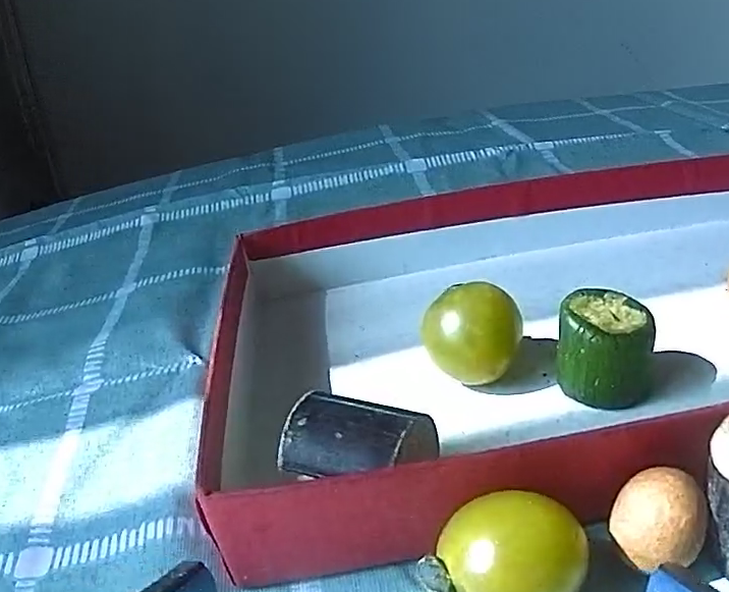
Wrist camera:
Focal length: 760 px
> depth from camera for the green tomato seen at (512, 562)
153 mm
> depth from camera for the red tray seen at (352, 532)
182 mm
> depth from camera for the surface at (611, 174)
350 mm
